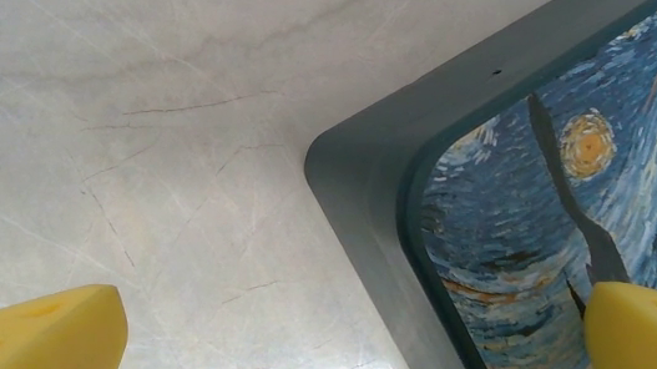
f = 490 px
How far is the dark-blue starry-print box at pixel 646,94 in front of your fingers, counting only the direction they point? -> 0.8 inches in the pointing direction.
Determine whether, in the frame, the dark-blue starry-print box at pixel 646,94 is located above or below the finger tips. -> The dark-blue starry-print box at pixel 646,94 appears above the finger tips in the frame.
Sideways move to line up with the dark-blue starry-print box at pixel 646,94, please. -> Roughly 2.3 inches to the right.
